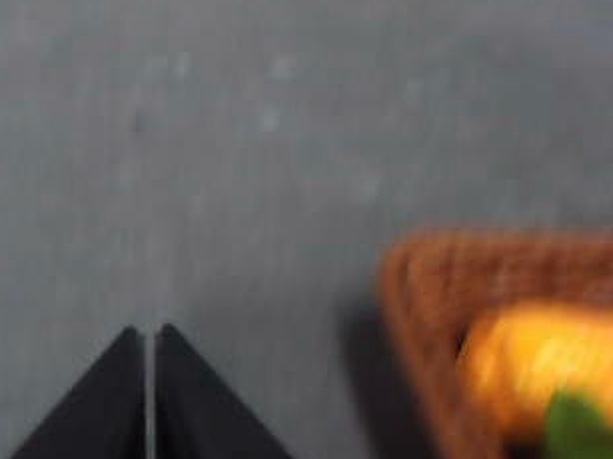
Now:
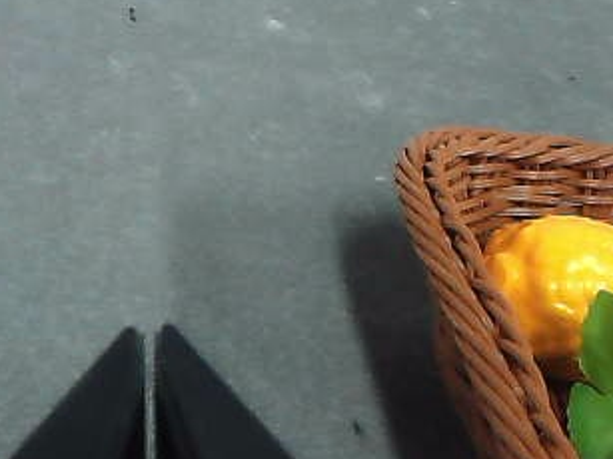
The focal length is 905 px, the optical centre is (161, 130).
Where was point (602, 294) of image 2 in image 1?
[559, 381]
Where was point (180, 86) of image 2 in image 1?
[186, 193]
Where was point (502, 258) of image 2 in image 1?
[478, 347]
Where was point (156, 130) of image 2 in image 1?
[166, 239]
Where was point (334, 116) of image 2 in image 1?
[331, 208]
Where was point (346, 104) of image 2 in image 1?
[341, 195]
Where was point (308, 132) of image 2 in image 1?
[307, 226]
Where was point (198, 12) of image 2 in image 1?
[199, 117]
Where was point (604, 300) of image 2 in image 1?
[561, 386]
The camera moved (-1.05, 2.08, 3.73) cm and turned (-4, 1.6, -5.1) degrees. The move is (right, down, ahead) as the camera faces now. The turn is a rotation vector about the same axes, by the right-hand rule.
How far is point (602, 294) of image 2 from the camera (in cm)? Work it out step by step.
In image 1: (559, 381)
Lens distortion: small
With the camera's turn undone = (559, 381) rotated by (4, -1.6, 5.1) degrees = (502, 344)
Shift in x = 502 - 602 = -100 px
Pixels from centre = 502 - 161 = 341 px
Depth = (focal length · move right - pixels from centre · move ahead) / shift = (905 · (-1.05) - 341 · 3.73) / (-100) = (-950.25 - 1271.93) / (-100) = -2222.18 / (-100) = 22.2 cm
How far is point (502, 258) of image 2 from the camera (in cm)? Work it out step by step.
In image 1: (478, 347)
Lens distortion: small
With the camera's turn undone = (478, 347) rotated by (4, -1.6, 5.1) degrees = (428, 305)
Shift in x = 428 - 502 = -74 px
Pixels from centre = 428 - 161 = 267 px
Depth = (focal length · move right - pixels from centre · move ahead) / shift = (905 · (-1.05) - 267 · 3.73) / (-74) = (-950.25 - 995.91) / (-74) = -1946.16 / (-74) = 26.3 cm
